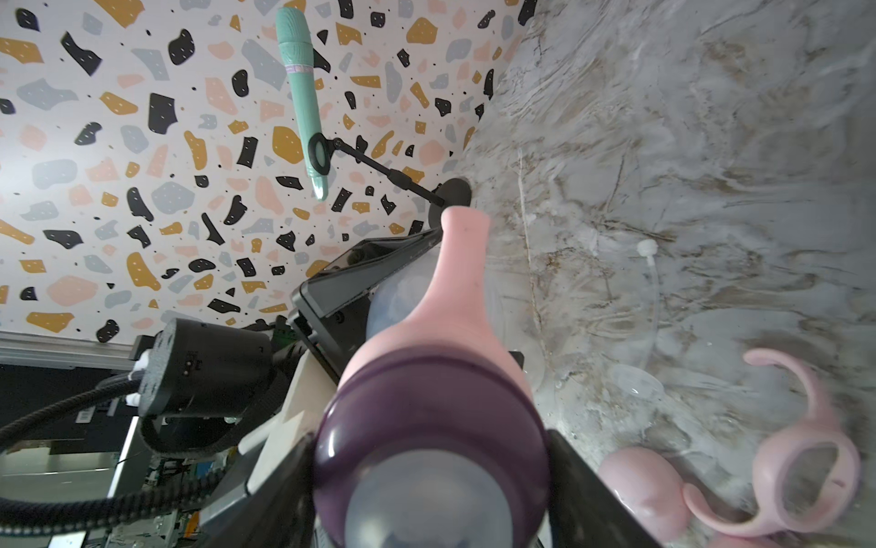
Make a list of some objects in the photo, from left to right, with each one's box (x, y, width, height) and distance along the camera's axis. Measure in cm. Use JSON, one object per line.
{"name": "turquoise marker", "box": [276, 7, 52, 194], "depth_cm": 41.2}
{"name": "black ring stand", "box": [308, 133, 164, 95], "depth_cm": 62.1}
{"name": "pink ball", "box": [598, 447, 92, 96], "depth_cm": 25.8}
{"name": "clear plastic spoon", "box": [609, 239, 55, 161], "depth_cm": 31.4}

